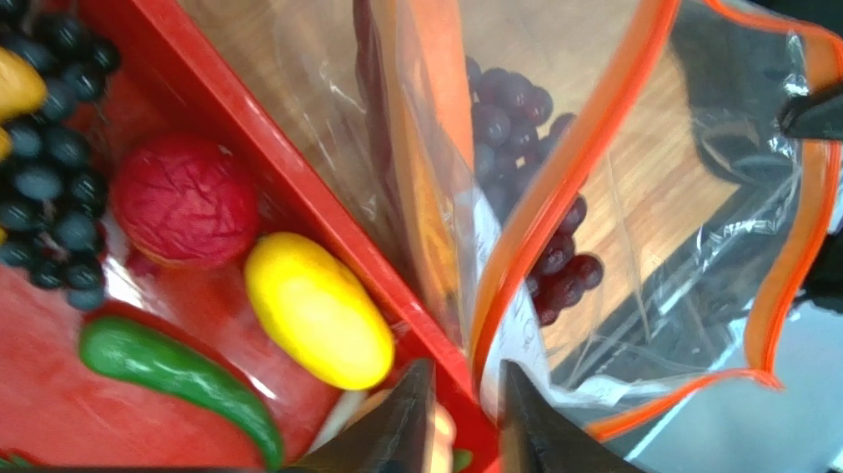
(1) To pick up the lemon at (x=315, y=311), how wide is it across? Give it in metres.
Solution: 0.057
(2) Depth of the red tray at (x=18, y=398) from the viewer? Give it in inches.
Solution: 11.2
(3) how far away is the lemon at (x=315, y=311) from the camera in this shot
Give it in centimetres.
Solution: 28.9
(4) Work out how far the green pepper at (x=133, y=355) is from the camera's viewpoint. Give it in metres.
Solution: 0.280
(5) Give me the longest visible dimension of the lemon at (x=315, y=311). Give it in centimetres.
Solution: 10.5
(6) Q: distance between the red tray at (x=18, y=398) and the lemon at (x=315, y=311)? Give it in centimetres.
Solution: 16.5
